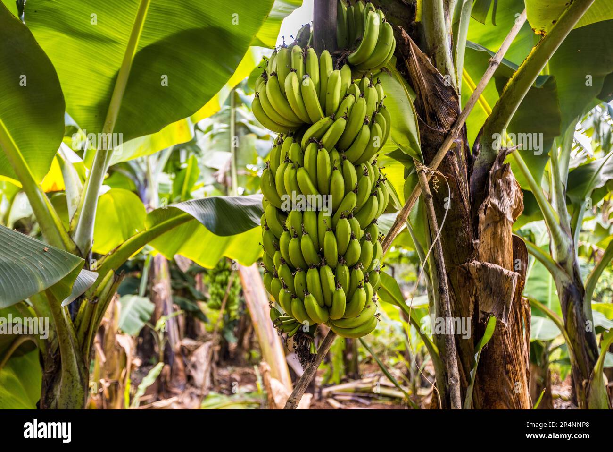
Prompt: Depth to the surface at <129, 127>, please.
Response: ~7 feet.

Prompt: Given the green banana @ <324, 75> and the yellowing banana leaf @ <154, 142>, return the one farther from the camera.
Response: The yellowing banana leaf.

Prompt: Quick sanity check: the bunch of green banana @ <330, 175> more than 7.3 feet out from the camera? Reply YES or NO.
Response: NO.

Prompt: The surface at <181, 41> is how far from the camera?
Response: ~7 feet.

